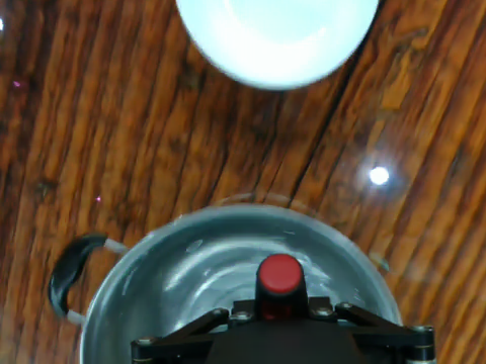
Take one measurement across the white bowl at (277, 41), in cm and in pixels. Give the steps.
Physical size ≈ 12.4 cm
Edges: (196, 44), (357, 44)
Size in the image = 357 - 196 = 161 px
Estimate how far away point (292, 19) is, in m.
0.408
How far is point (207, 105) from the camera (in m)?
0.432
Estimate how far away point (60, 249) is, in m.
0.457
